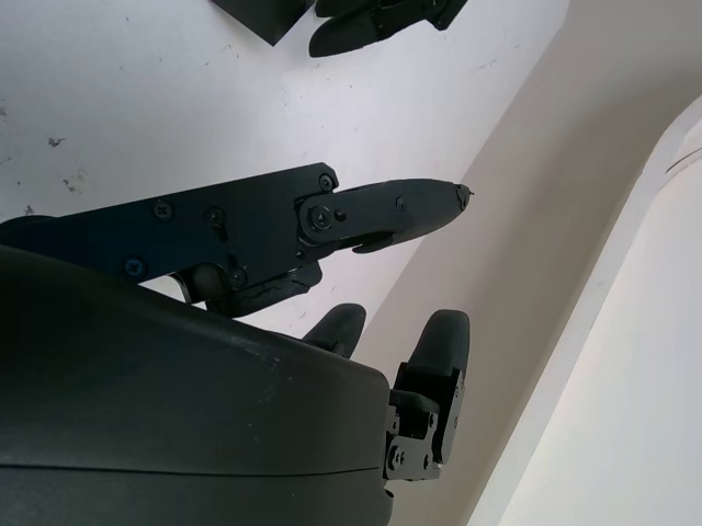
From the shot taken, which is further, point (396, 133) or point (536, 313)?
point (536, 313)

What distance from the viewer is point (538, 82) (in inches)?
30.60

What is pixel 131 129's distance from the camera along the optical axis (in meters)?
0.196

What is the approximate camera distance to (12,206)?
173 mm

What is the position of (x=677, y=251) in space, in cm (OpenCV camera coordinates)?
(53.0, -2.1, 71.4)

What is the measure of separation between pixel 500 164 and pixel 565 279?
0.215 meters

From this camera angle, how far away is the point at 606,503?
58.4 centimetres

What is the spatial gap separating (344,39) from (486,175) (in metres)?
0.510

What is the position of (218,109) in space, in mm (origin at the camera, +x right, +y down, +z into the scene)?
(-76, -83, 231)

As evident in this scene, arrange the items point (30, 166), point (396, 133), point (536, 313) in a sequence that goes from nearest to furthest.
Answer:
point (30, 166), point (396, 133), point (536, 313)

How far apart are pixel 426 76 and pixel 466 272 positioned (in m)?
0.322

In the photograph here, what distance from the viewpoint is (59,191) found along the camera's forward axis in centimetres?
18.5

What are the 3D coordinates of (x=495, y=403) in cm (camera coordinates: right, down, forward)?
(18.4, 19.1, 58.5)

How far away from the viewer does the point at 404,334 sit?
2.061 ft

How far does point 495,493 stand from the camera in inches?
17.01

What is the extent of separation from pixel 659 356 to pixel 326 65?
66.2cm

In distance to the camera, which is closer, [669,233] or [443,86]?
[443,86]

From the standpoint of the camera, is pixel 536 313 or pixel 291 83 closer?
pixel 291 83

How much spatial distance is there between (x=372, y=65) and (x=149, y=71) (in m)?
0.192

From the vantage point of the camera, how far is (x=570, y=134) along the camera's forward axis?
2.472 feet

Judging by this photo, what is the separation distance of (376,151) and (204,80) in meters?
0.215

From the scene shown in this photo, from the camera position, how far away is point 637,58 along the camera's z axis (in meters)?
0.818

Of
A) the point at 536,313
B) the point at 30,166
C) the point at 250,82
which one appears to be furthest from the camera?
the point at 536,313
